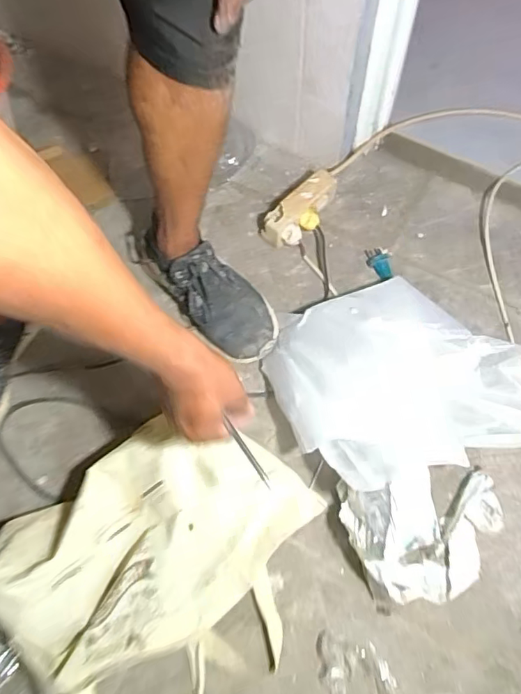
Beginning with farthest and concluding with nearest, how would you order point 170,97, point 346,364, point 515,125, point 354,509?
point 515,125 → point 346,364 → point 354,509 → point 170,97

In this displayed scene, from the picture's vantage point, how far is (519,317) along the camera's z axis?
2.732ft

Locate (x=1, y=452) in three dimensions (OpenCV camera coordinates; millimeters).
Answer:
(-360, 147, 732)

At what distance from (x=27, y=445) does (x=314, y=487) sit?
1.323 ft

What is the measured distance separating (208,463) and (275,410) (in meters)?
0.13

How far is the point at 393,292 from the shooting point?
0.75m

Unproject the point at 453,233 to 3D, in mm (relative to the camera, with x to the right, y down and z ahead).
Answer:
(340, -200, 912)

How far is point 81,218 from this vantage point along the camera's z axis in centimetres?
34.2

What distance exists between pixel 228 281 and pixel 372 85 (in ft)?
1.38

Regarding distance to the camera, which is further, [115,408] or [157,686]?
[115,408]

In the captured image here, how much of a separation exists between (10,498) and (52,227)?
503 mm

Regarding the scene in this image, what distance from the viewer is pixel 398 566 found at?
1.958 feet

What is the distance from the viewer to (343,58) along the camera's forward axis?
78.5cm

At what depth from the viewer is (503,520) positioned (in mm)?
680

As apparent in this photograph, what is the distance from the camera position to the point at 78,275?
0.33 meters

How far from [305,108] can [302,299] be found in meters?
0.34

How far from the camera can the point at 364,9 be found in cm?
73.6

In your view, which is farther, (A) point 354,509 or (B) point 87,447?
(B) point 87,447

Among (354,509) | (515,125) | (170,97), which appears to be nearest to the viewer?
(170,97)

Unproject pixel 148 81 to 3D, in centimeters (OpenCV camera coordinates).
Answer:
(-12.3, -29.4, 57.2)

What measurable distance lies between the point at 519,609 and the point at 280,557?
11.73 inches

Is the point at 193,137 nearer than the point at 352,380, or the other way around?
the point at 193,137

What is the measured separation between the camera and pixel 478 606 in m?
0.64
